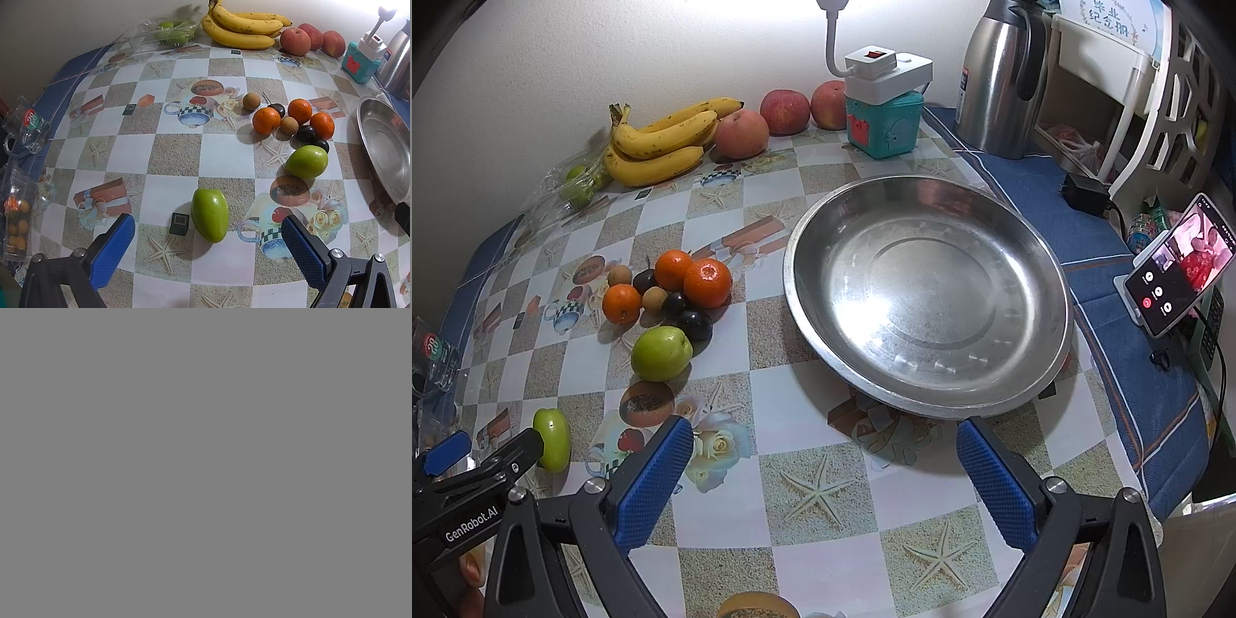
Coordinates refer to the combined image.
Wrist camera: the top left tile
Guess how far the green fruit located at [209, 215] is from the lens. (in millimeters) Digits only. 159
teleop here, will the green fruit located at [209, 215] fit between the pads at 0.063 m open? yes
